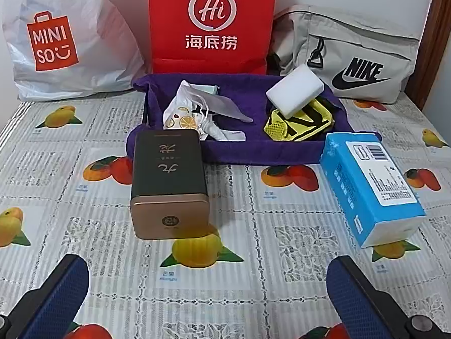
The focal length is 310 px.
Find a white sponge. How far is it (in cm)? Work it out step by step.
Position in the image: (301, 84)
Edges: (284, 77), (306, 104)
Apparent span = sqrt((306 - 284)**2 + (104 - 77)**2) = 35 px
Actual span ~ 5.4 cm
Distance from the camera = focal length * actual span / apparent span = 310 * 5.4 / 35 = 47.8 cm
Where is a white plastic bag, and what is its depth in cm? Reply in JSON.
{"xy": [71, 45], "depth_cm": 44.3}
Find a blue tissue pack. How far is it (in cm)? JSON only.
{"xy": [382, 209], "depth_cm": 31.2}
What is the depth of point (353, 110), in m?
0.58
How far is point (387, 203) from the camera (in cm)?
31.8
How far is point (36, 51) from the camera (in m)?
0.45
